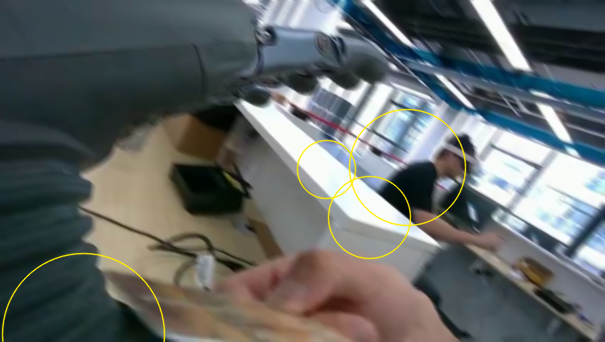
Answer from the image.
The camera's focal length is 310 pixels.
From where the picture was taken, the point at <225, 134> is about 75.4 cm away.
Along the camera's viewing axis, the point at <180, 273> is 41.5 cm out.
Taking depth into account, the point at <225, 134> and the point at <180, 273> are 41.3 cm apart.
